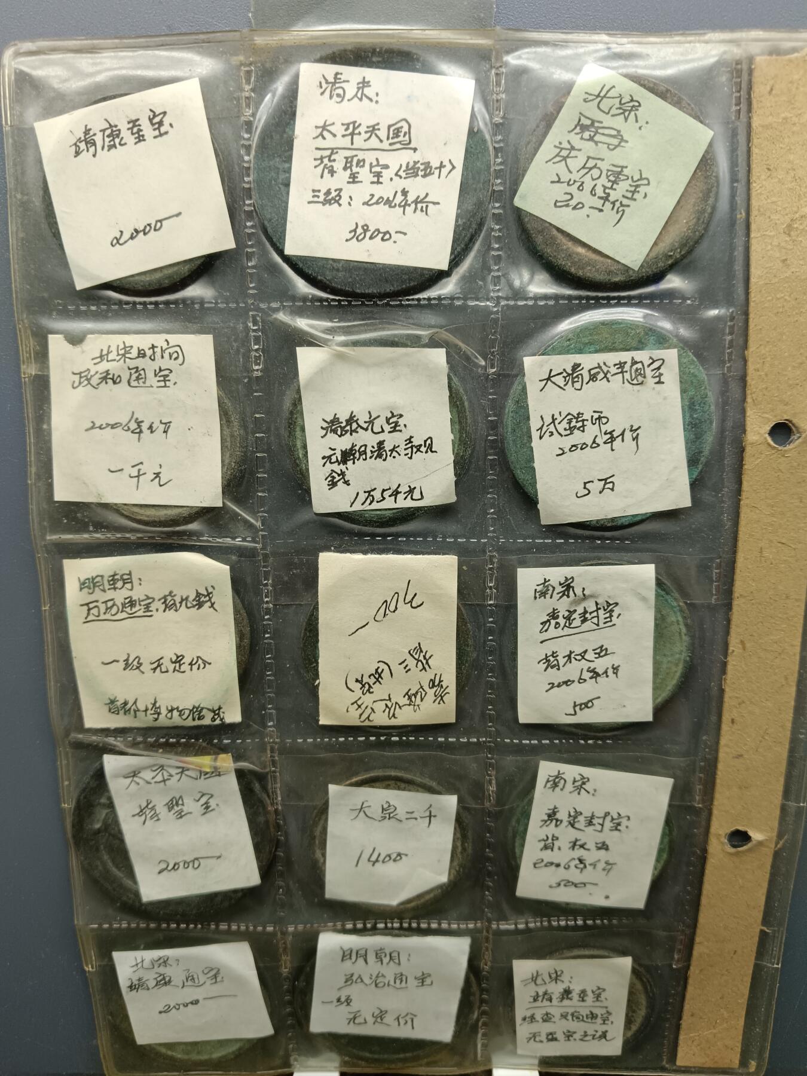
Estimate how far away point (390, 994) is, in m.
0.174
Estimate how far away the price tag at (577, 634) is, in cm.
15.3
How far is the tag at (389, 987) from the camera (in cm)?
17.5
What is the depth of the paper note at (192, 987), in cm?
17.4
